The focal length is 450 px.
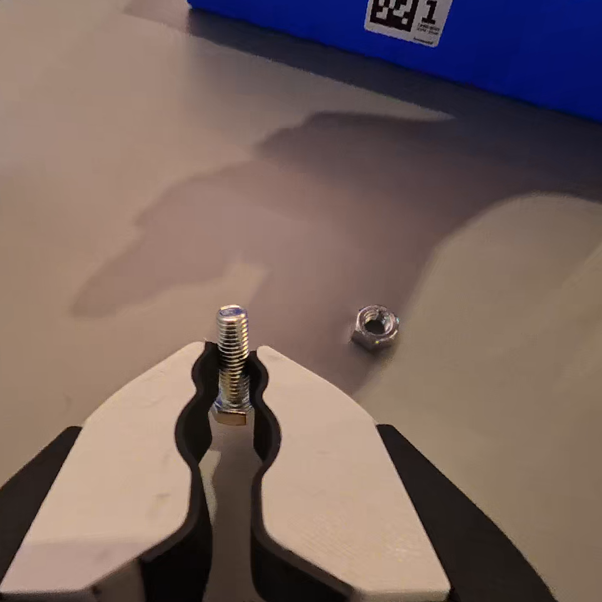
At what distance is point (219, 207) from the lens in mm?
224

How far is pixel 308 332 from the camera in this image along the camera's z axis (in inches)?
7.50

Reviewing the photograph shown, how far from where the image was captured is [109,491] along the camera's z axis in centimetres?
7.1

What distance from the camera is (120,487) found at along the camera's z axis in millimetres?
72

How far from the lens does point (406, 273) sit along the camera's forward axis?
0.696 ft

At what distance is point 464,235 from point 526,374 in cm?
7.1

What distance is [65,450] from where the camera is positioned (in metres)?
0.078

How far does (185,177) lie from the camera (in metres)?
0.232

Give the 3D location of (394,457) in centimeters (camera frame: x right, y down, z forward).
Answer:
(1.8, 3.1, 8.6)

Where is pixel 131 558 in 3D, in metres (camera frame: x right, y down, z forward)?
(-0.026, 0.039, 0.059)

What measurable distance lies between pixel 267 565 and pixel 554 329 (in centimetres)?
17.8

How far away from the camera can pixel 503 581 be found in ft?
0.208

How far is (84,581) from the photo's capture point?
0.180ft

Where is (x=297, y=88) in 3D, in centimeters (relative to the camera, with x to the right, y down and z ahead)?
(-0.6, -11.3, 27.5)
